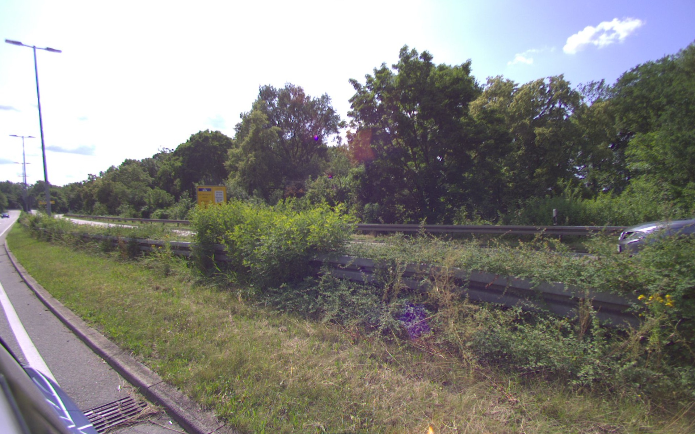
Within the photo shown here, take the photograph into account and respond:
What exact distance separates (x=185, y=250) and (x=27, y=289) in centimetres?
327

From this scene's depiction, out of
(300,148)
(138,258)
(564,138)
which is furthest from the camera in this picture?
(300,148)

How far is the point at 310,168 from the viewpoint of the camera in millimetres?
41376

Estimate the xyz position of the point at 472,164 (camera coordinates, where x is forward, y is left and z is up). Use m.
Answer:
(18.59, -6.70, 2.57)

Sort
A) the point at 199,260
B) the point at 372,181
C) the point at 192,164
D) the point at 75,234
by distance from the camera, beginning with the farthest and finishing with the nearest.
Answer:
the point at 192,164
the point at 372,181
the point at 75,234
the point at 199,260

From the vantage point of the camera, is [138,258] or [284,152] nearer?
[138,258]

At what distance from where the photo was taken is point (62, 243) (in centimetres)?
1436

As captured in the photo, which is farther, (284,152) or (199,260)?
(284,152)

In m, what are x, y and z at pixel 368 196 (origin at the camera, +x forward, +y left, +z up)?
(21.69, -1.58, 1.13)

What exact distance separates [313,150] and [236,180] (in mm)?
10589

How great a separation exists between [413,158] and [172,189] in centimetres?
7088

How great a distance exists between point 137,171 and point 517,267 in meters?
89.7

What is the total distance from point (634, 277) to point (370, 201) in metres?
18.4

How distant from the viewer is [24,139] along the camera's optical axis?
4126 cm

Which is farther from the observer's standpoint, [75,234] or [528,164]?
[528,164]

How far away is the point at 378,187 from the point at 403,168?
184cm

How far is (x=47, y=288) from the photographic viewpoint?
7.11 metres

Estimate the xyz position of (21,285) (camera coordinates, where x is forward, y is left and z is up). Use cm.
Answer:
(814, 721, -154)

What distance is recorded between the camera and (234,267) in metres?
6.43

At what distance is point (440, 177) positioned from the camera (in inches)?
729

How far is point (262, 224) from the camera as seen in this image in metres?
5.89

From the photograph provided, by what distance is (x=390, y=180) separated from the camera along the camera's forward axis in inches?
821

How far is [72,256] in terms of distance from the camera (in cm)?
1198
